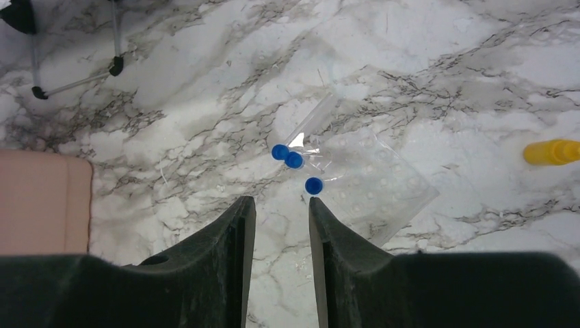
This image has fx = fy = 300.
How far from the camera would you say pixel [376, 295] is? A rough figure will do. The camera is 0.04 meters from pixel [376, 295].
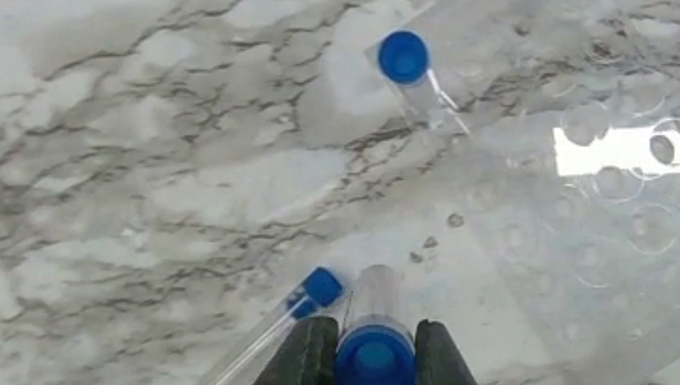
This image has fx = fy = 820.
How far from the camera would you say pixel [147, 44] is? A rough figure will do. The camera is 0.32 meters from pixel [147, 44].
